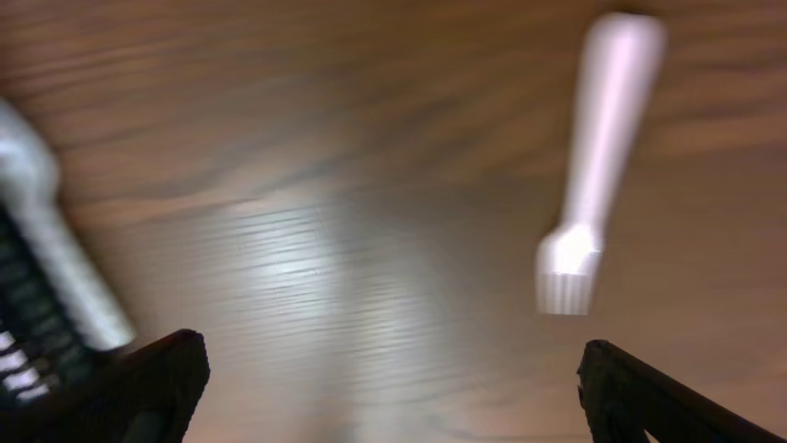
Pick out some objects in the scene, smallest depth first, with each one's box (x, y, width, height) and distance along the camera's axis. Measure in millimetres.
white plastic fork: [536, 12, 129, 303]; 182 mm
white plastic fork: [0, 100, 134, 251]; 208 mm

